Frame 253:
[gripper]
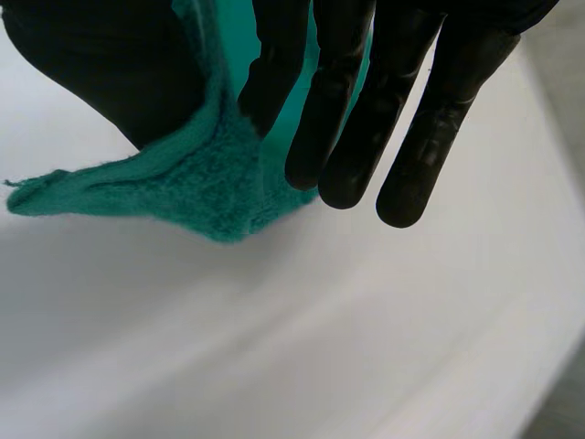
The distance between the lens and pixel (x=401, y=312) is 33.8 centimetres.
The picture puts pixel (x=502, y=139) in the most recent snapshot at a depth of 50.8 centimetres.
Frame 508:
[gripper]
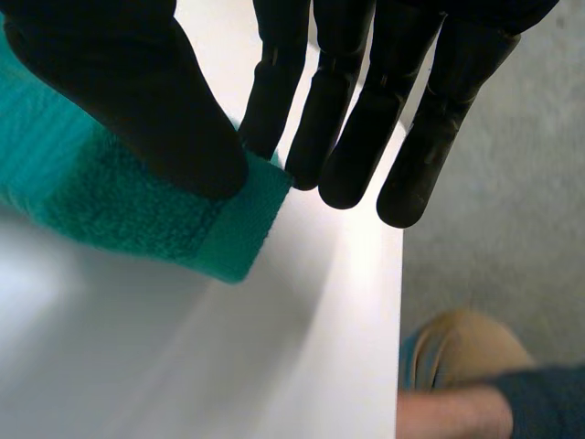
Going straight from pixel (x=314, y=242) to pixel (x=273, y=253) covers 4.2 centimetres.
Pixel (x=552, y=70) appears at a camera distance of 54.2 centimetres.
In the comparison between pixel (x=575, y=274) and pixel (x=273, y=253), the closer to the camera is pixel (x=273, y=253).
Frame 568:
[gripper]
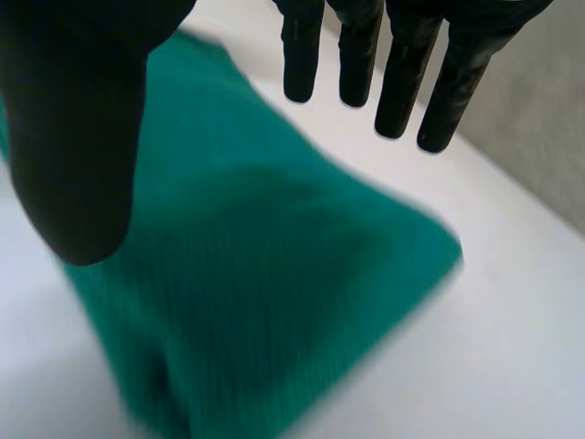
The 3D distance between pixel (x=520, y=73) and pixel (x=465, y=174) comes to 21.5 centimetres.
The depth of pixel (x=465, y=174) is 48.2 centimetres.
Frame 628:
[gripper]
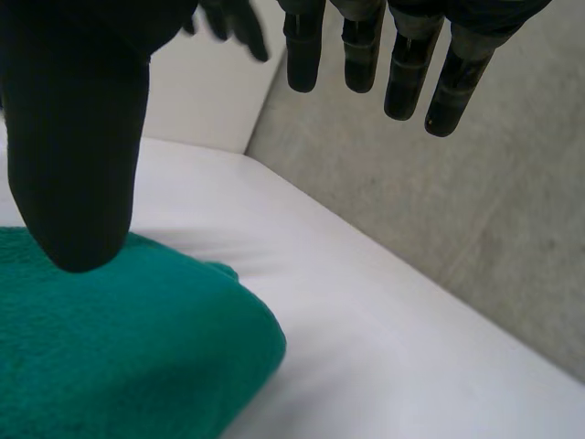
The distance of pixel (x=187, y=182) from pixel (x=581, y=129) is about 58.8 centimetres.
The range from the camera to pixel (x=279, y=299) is 38.1 centimetres.
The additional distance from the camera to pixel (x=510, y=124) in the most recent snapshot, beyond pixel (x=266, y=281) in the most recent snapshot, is 15.9 centimetres.
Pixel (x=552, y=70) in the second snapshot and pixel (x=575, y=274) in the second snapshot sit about 40.9 centimetres from each other.
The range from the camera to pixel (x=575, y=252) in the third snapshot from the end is 68.0 centimetres.
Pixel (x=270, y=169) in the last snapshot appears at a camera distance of 89.0 centimetres.
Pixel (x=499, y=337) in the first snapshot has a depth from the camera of 41.5 centimetres.
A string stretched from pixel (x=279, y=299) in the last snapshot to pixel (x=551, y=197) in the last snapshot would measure 44.2 centimetres.
